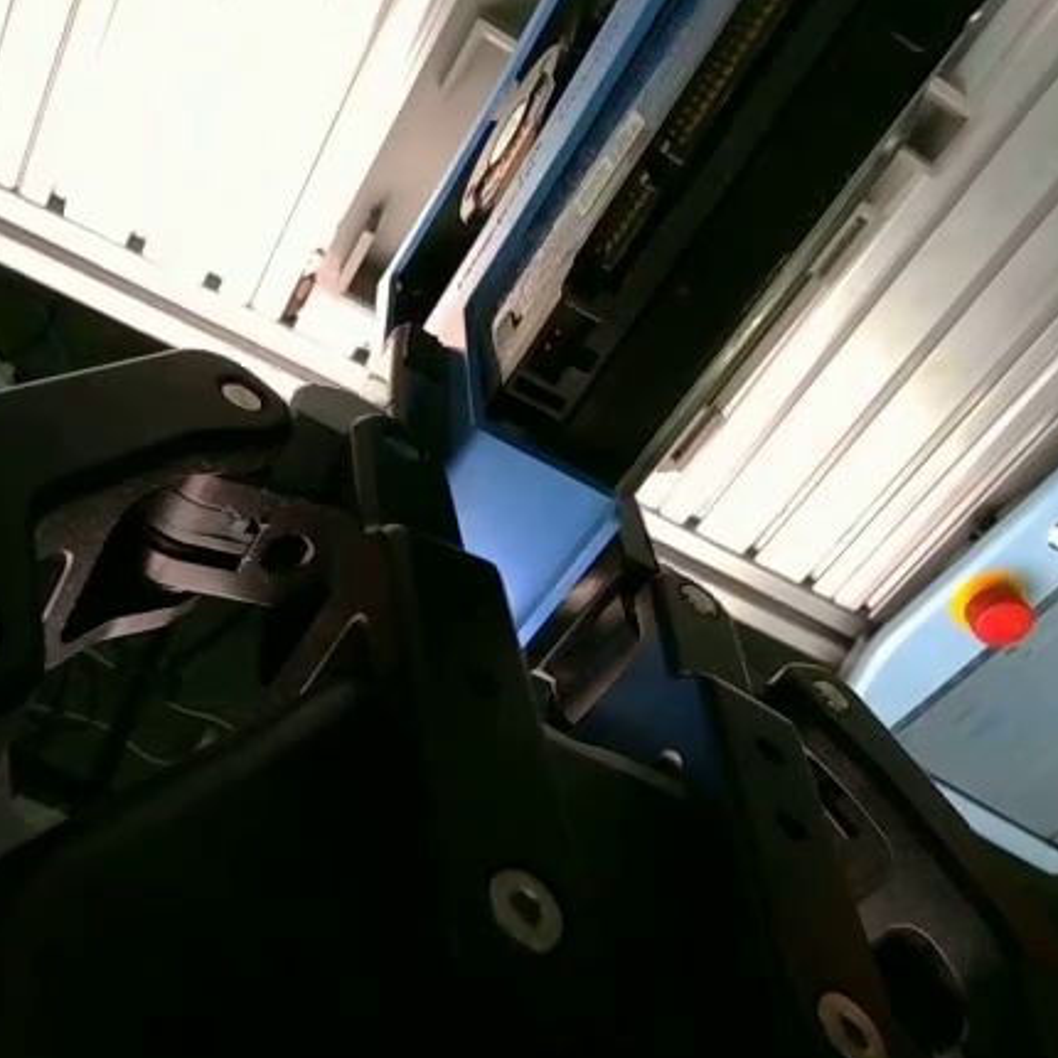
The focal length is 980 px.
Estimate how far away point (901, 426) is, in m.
0.49
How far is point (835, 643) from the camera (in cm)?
55.7
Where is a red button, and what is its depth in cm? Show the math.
Position in the image: (1000, 616)
Edge pixels: (976, 592), (1022, 638)
Size in pixels = √((1022 - 976)² + (638 - 592)²) = 65 px
Real size ≈ 3.1 cm
Depth = focal length × real size / size in pixels = 980 × 3.1 / 65 = 46.7 cm
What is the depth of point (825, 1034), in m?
0.07
